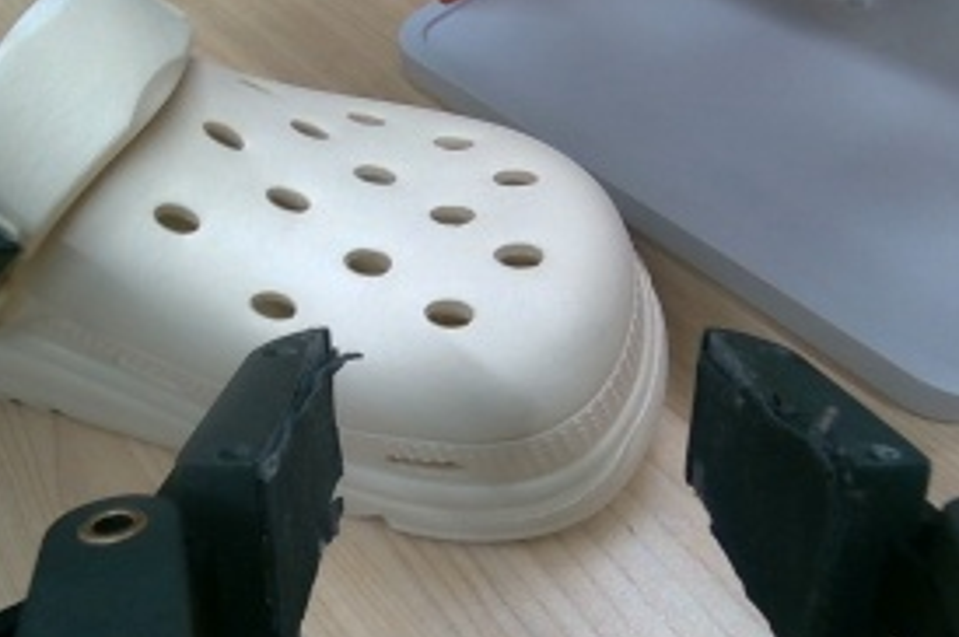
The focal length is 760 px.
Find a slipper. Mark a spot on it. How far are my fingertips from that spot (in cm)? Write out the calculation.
Where the fingertips would meet: pixel (513, 390), depth ≈ 11.2 cm
Slipper: pixel (236, 208), depth ≈ 16.0 cm
Forward = object depth − fingertip depth = 16.0 − 11.2 = 4.8 cm
Right of the fingertips ≈ -5.5 cm
Down from the fingertips ≈ -3.6 cm
Total distance = √(forward² + right² + down²) = √(4.8² + (-5.5)² + (-3.6)²) = 8.1 cm
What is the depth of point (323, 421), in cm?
8.9
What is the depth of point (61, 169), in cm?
14.4
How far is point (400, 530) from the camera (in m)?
0.189
